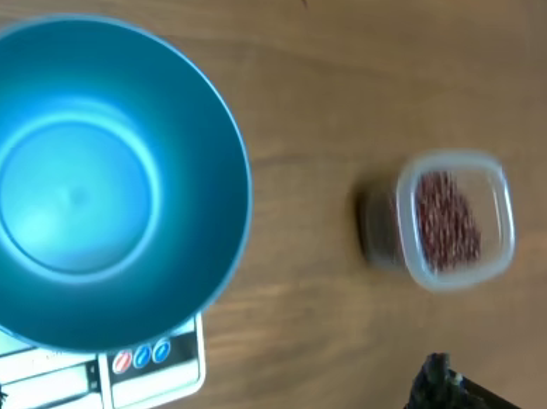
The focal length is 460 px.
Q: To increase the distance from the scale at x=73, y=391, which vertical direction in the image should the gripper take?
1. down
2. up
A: 2.
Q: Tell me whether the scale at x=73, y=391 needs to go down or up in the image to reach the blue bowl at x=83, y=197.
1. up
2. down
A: 1.
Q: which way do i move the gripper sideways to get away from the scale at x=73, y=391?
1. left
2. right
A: 2.
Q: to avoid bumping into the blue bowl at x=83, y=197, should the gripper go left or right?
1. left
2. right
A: 2.
